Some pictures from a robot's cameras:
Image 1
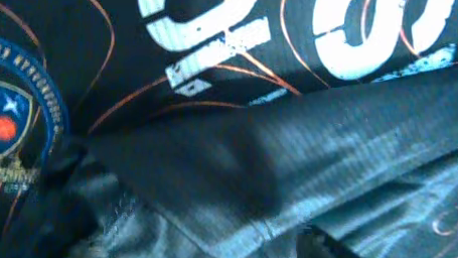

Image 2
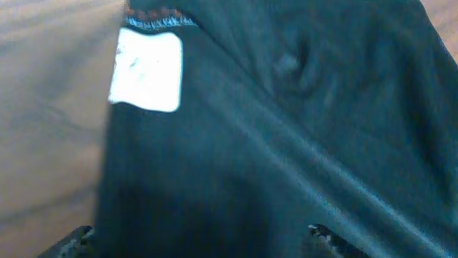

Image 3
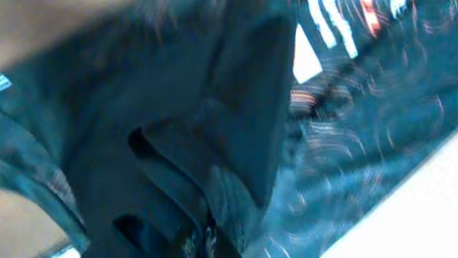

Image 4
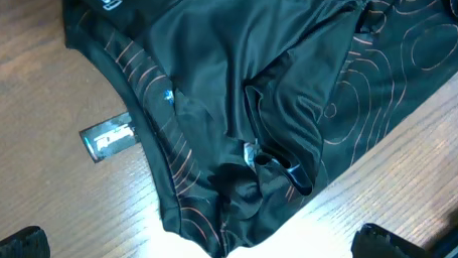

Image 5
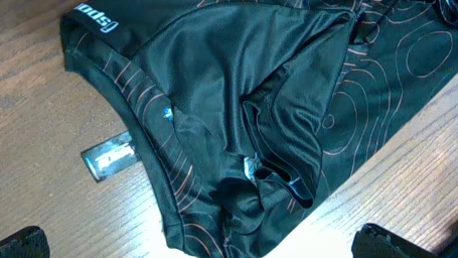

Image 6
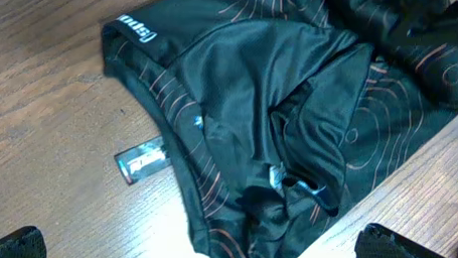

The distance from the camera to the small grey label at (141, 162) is 0.301 meters.
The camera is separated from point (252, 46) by 0.313 meters.
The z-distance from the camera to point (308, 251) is 0.340 meters.
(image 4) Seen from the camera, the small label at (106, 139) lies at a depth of 0.282 meters.
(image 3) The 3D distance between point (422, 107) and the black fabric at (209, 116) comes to 0.209 meters.
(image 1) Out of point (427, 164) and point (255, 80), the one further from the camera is point (427, 164).
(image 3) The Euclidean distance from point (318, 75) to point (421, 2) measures 0.119 meters.
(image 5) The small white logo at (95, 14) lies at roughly 0.265 meters from the camera.
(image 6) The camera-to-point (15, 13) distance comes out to 0.275 meters.
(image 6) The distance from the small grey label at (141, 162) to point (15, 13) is 0.175 meters.
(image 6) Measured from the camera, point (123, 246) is 0.295 meters away.
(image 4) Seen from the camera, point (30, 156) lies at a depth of 0.266 meters.
